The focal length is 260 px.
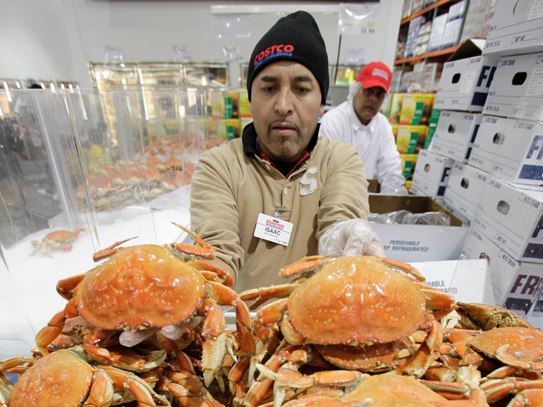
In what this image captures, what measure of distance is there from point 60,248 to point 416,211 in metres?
3.02

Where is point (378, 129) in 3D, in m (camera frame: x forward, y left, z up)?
(3.47, -1.44, 1.01)

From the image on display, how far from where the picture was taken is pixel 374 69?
2980mm

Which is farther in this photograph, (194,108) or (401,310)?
(194,108)

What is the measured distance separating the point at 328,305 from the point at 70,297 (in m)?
0.80

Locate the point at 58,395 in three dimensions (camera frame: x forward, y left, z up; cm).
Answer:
(60, 50, -45)

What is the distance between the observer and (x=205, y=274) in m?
0.79

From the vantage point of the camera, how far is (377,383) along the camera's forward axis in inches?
22.6

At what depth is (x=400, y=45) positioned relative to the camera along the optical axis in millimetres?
5918

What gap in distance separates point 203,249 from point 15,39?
6.24m

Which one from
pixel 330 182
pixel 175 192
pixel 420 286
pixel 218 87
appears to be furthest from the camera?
pixel 218 87

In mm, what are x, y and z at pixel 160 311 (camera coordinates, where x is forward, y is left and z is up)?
(664, 286, -279)

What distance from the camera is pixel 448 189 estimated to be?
95.7 inches

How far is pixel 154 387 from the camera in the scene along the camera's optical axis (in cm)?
71

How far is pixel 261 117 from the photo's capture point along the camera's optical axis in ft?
4.63

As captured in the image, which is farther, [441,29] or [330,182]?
[441,29]

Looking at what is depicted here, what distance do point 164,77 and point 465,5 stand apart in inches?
216

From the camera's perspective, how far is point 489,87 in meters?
2.01

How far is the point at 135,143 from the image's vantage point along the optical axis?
2.23m

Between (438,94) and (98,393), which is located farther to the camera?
(438,94)

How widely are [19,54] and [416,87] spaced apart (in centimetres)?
720

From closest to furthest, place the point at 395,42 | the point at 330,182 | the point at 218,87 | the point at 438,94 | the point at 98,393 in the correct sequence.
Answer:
the point at 98,393
the point at 330,182
the point at 438,94
the point at 218,87
the point at 395,42

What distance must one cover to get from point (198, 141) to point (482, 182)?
3.16m
